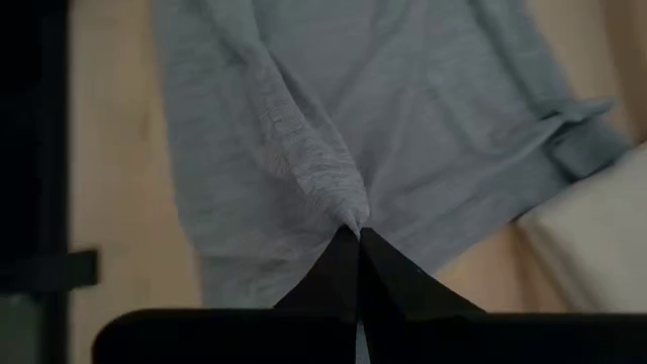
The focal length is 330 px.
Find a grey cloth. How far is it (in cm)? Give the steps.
Pixel: (380, 114)
Opposite edges: (172, 158), (606, 102)
Size in pixels = sqrt((606 - 172)**2 + (158 - 102)**2) = 438 px
Real size ~ 34.7 cm
Distance = focal length * real size / size in pixels = 330 * 34.7 / 438 = 26.1 cm
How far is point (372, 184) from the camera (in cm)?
24.2
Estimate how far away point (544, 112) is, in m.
0.27
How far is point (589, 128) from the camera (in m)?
0.26
